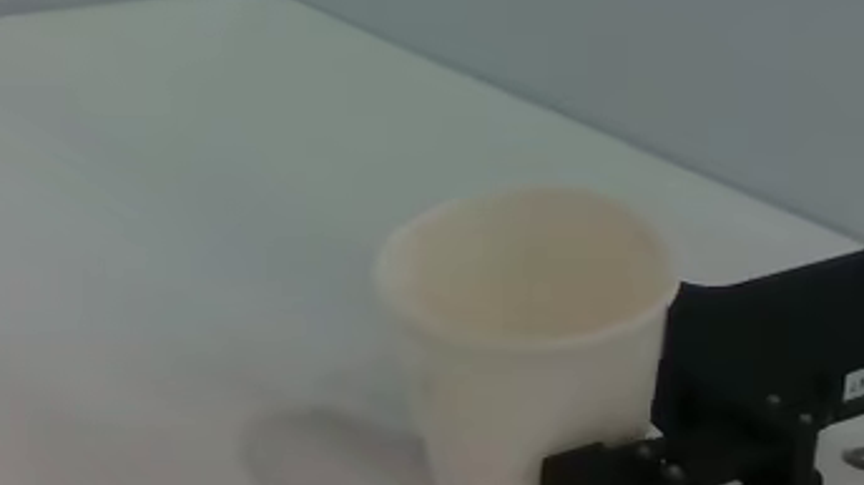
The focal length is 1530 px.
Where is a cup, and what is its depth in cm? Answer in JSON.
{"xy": [521, 343], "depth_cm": 37.7}
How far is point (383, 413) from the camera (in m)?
0.47
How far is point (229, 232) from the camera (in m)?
0.57
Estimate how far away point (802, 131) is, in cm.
85.5
